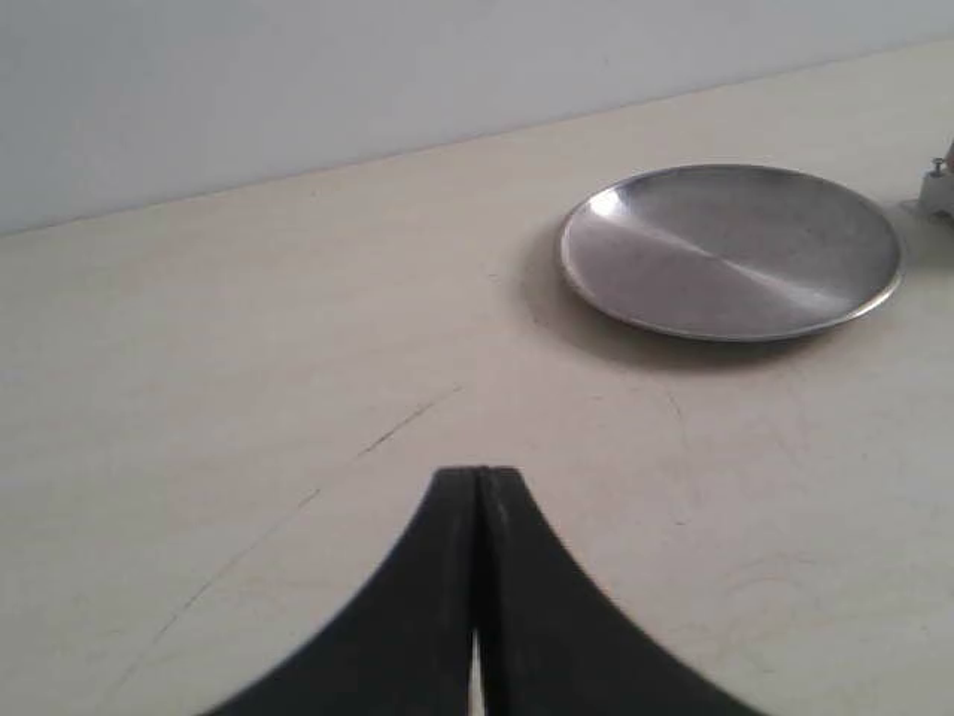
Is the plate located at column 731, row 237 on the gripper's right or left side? right
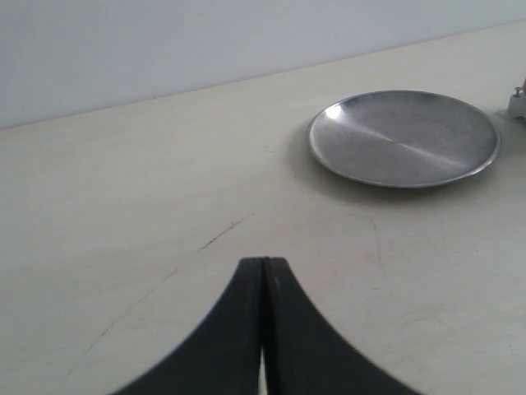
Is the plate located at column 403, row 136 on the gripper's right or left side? right
